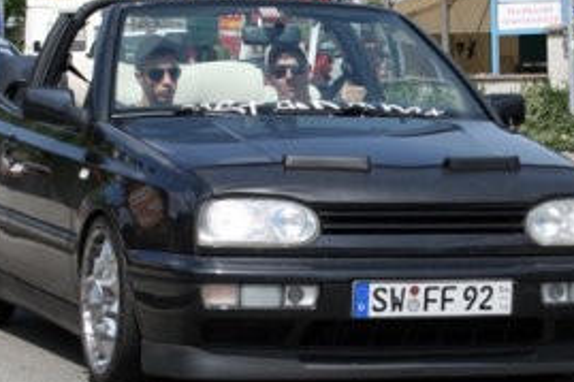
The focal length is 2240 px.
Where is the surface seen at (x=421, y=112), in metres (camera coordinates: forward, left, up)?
(9.43, -0.57, 0.33)

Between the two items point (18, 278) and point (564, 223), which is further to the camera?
point (18, 278)

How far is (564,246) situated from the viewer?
8.38m

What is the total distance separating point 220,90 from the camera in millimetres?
9428

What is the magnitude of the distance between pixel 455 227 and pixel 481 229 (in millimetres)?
101

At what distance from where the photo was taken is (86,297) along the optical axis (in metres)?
9.02

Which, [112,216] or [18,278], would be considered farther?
[18,278]

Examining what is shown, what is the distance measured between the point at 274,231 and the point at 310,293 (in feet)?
0.86

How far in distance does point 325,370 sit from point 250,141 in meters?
0.99

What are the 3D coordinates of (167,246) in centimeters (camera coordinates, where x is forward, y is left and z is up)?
(823, 44, -20)

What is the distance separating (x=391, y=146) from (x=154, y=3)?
1.76 m

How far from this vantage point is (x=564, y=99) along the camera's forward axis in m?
34.7

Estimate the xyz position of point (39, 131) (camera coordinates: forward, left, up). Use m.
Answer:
(9.98, 1.10, 0.26)

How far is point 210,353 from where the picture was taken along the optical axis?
818 cm

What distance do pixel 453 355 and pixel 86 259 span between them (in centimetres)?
161

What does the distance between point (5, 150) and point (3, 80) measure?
415 millimetres

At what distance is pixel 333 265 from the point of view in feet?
26.5

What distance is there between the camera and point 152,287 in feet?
27.1

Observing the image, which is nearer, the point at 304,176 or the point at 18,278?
the point at 304,176

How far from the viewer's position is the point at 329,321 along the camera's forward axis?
813 centimetres

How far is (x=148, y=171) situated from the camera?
850cm
